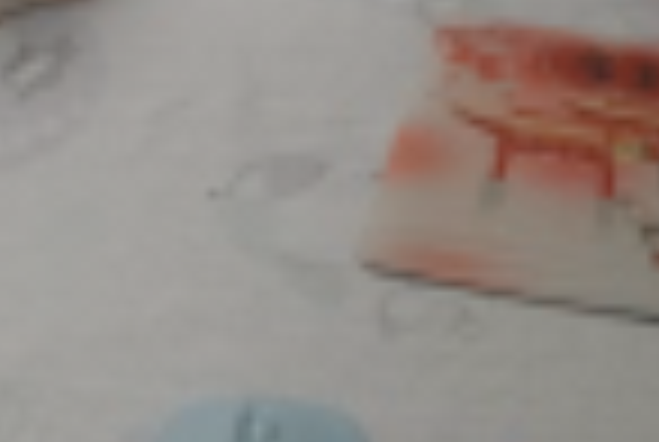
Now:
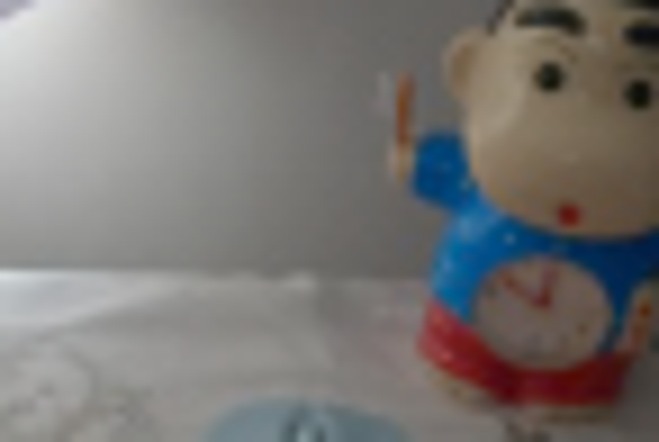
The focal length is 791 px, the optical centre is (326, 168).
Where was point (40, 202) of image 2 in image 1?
out of view
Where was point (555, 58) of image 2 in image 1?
out of view
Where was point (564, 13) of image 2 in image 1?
out of view
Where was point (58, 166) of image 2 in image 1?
out of view
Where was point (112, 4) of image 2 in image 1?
out of view
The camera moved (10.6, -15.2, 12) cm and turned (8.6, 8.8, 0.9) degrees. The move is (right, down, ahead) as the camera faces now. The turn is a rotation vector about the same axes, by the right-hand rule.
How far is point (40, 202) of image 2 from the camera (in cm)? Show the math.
Match in image 1: out of view, so can't triangulate
Estimated depth ≈ 69.4 cm
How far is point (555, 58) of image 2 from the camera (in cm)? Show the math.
Match in image 1: out of view, so can't triangulate
Estimated depth ≈ 29.4 cm
